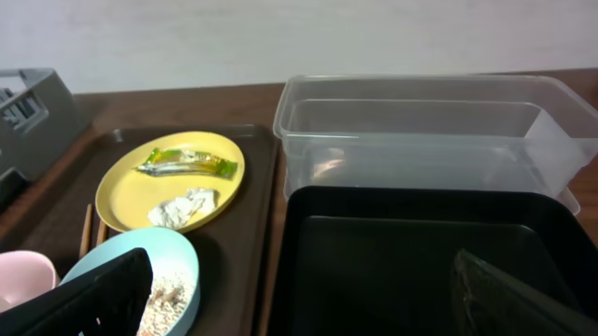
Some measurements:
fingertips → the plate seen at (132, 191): 36.1 cm
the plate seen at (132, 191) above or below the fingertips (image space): above
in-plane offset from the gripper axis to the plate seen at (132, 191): 21.3 cm left, 12.0 cm down
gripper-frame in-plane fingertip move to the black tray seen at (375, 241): 8.1 cm right, 13.2 cm down
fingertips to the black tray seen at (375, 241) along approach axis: 18.5 cm
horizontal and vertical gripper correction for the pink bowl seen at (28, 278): 25.4 cm left, 14.3 cm down
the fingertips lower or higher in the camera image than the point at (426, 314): higher
